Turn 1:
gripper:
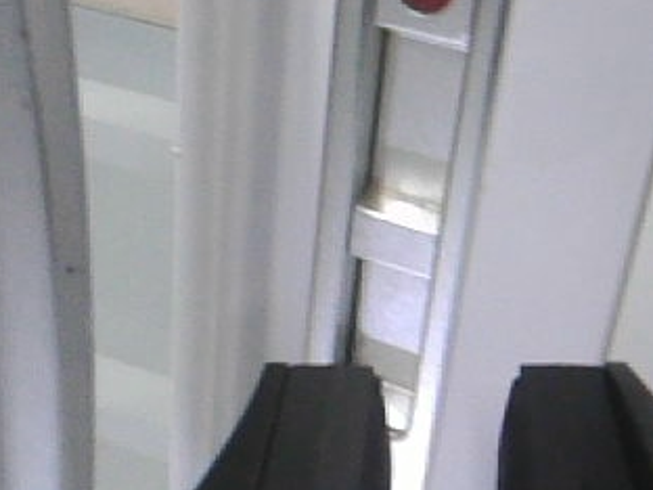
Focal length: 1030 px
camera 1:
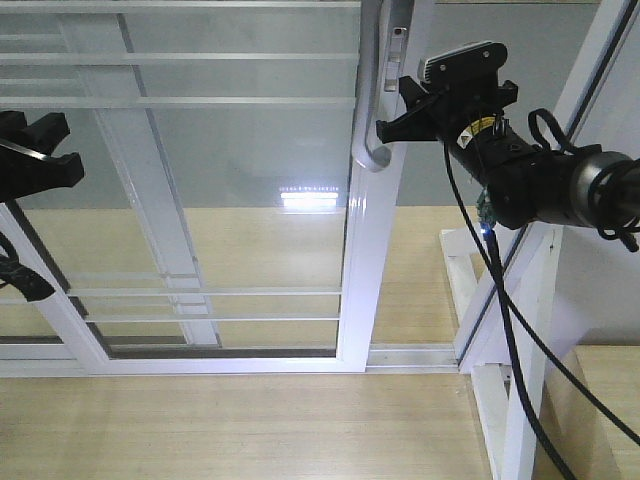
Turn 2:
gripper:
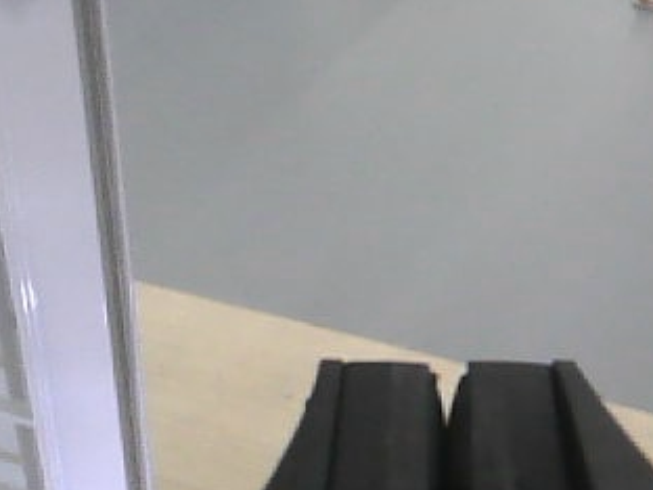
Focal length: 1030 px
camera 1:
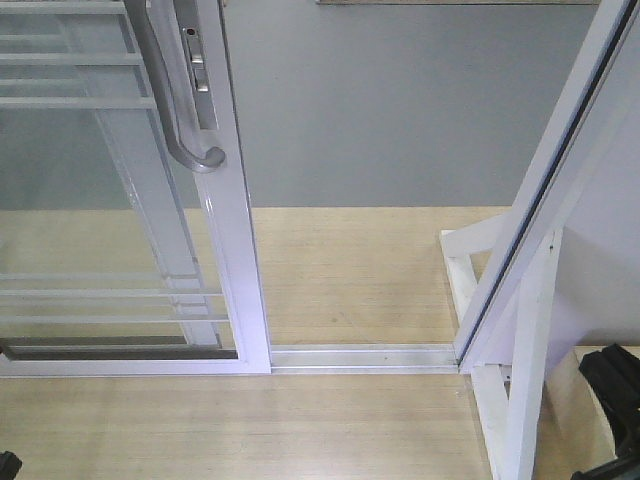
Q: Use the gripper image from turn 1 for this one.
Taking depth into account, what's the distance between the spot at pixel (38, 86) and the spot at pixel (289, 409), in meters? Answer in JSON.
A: {"value_m": 0.193}
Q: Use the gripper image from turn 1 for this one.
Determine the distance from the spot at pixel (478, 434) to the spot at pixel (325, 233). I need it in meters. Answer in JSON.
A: {"value_m": 0.064}
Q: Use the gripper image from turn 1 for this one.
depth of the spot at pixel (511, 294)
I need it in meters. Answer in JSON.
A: {"value_m": 0.241}
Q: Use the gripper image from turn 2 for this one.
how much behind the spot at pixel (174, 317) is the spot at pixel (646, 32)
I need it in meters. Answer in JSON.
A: {"value_m": 0.947}
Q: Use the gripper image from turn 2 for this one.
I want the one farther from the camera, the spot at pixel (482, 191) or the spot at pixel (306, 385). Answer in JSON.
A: {"value": "spot at pixel (482, 191)"}
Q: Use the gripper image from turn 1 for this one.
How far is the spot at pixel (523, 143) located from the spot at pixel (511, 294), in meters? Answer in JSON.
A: {"value_m": 0.036}
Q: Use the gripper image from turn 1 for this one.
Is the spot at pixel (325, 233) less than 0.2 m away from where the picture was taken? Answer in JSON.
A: {"value": false}
